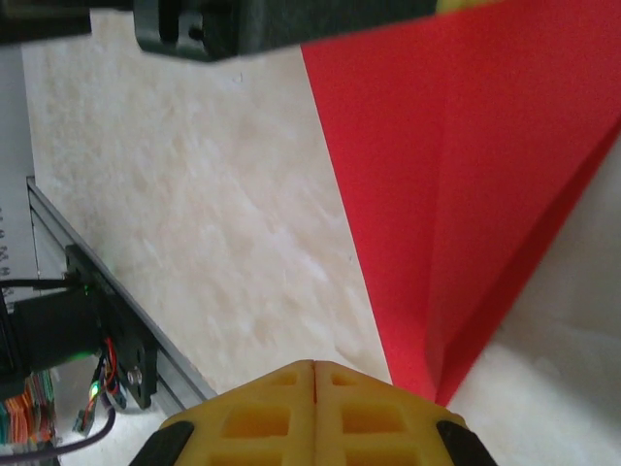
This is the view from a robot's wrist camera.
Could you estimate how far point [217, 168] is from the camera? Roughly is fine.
The image puts point [217, 168] at a depth of 188mm.

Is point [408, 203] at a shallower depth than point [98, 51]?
yes

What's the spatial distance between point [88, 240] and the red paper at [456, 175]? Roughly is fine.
As the crow flies, point [88, 240] to the red paper at [456, 175] is 366mm.

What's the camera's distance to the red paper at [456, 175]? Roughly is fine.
The scene depth at the red paper at [456, 175] is 104mm.

